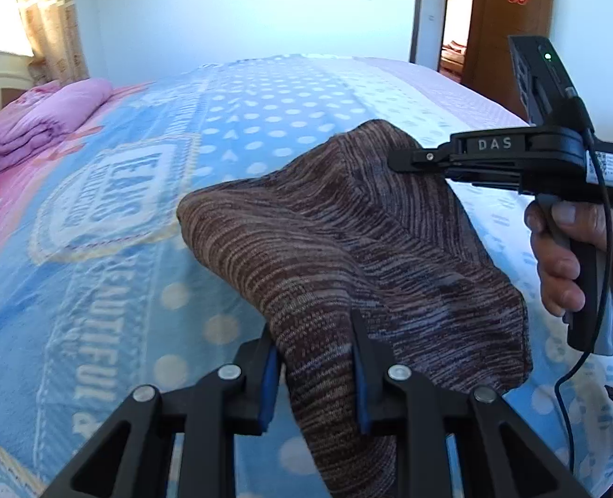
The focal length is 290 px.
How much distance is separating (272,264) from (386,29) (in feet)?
8.265

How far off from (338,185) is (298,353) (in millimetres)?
147

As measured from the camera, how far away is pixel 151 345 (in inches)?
8.16

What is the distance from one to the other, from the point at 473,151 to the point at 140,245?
328 millimetres

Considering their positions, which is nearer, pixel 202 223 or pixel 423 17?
pixel 202 223

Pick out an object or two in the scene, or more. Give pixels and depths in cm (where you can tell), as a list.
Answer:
- brown striped knit garment [345, 254]
- folded pink quilt [41, 122]
- blue polka-dot blanket [237, 127]: 50.6 cm
- wooden door [509, 19]

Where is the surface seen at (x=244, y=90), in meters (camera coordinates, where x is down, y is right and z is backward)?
(-0.440, -0.175, -0.697)

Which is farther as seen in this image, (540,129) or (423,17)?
(423,17)

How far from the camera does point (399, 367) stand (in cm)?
7.9

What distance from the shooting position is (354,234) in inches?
7.37

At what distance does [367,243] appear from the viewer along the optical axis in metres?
0.182

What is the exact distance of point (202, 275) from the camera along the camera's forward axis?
0.260 meters

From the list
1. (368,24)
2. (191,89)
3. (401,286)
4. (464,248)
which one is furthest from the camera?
(368,24)

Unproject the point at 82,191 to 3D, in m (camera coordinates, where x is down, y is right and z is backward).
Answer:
(-0.097, -0.387, -0.377)

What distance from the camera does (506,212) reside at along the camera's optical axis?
0.323 metres

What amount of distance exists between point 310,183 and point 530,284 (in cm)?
25.7

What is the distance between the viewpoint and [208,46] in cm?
164.6

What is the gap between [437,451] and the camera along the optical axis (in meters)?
0.047
